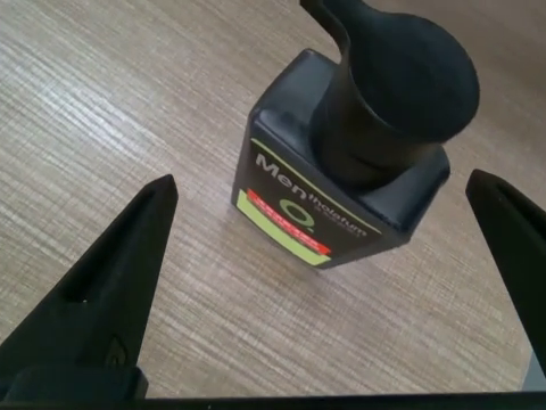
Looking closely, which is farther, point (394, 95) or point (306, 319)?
point (306, 319)

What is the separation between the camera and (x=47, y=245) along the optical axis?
0.178 metres

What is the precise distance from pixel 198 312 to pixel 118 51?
0.483 ft

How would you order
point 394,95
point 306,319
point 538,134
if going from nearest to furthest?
1. point 394,95
2. point 306,319
3. point 538,134

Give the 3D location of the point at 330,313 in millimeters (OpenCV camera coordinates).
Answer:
(30, 56, 192)

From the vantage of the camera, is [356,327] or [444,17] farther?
[444,17]

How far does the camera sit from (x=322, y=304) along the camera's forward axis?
0.630 ft

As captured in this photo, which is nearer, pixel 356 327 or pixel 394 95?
pixel 394 95

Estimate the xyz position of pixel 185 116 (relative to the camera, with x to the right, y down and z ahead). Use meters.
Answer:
(-0.047, -0.048, 0.205)

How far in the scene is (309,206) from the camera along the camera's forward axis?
0.129 meters

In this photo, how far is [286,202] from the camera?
139 millimetres

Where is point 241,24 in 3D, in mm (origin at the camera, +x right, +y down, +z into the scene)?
(-19, -109, 225)

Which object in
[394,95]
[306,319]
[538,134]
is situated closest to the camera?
[394,95]

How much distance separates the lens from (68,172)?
18.8 centimetres

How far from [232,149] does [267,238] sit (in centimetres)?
5.2

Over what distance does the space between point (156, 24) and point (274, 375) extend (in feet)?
0.661

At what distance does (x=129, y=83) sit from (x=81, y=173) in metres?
0.055

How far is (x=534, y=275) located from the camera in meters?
0.084

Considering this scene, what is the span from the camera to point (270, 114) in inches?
4.19

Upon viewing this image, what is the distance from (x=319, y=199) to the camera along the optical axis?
0.395ft

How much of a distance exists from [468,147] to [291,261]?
0.137 meters

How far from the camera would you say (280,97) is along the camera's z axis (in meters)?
0.108
